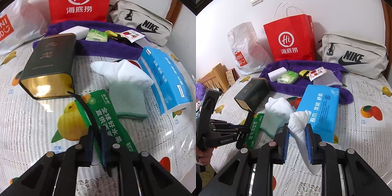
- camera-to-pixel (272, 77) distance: 37.7 centimetres.
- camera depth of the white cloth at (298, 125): 10.8 centimetres.
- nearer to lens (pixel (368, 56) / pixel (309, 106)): Pixel (309, 106).
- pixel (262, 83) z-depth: 31.5 centimetres.
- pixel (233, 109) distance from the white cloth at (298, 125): 35.3 centimetres.
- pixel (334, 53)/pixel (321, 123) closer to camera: Pixel (321, 123).
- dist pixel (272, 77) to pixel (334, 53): 29.2 centimetres.
